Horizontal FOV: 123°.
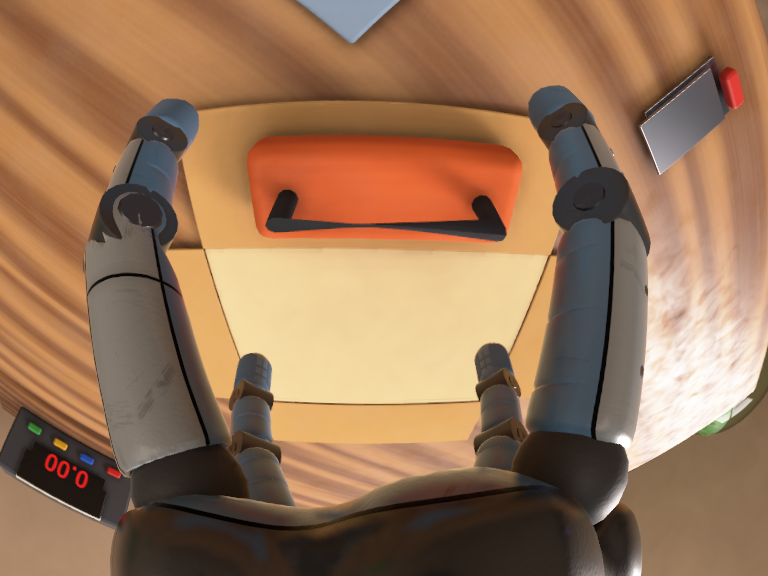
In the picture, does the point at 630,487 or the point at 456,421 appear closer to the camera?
the point at 456,421

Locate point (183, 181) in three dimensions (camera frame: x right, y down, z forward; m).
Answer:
(-0.114, -0.061, 0.176)

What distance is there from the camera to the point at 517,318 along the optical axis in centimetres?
25.3

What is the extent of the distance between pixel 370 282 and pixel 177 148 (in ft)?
0.52

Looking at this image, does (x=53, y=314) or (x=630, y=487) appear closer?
(x=53, y=314)

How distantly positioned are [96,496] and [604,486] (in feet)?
4.22

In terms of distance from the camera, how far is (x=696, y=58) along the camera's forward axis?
125 mm

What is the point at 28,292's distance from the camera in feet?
0.72

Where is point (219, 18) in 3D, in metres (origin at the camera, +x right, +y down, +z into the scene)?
(-0.077, -0.126, 0.123)

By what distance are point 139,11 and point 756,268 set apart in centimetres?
54.6

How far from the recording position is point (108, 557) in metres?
0.92

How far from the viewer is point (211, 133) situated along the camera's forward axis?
0.16 m

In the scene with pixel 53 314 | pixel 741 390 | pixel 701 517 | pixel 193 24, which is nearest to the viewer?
pixel 193 24

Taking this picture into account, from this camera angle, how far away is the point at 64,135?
0.14 metres

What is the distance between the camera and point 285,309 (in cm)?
23.8

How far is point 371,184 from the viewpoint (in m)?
0.15

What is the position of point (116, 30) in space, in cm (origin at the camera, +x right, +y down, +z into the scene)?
(-13.8, -13.3, 11.4)

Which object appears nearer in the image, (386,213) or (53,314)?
(386,213)

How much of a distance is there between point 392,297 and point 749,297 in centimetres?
42.0

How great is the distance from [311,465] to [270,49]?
450 mm

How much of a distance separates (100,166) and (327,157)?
151mm

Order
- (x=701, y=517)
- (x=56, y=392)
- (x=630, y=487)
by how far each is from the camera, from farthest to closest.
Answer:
(x=630, y=487) > (x=701, y=517) > (x=56, y=392)

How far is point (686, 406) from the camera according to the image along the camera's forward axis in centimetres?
42.1
